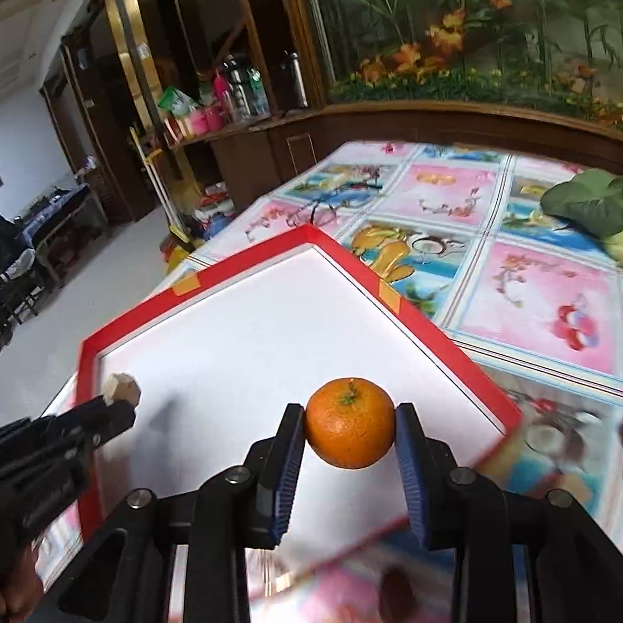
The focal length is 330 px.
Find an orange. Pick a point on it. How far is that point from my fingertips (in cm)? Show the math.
Where the fingertips would meet: at (349, 422), depth ≈ 12.9 cm
Orange: at (349, 414), depth ≈ 10.7 cm
Ahead = object depth − fingertip depth = 10.7 − 12.9 = -2.2 cm
Right of the fingertips ≈ 0.0 cm
Down from the fingertips ≈ -0.9 cm
Straight-line distance = √(ahead² + right² + down²) = √((-2.2)² + 0.0² + (-0.9)²) = 2.4 cm
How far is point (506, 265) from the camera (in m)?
0.264
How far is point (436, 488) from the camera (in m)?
0.073
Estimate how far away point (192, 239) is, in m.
1.910
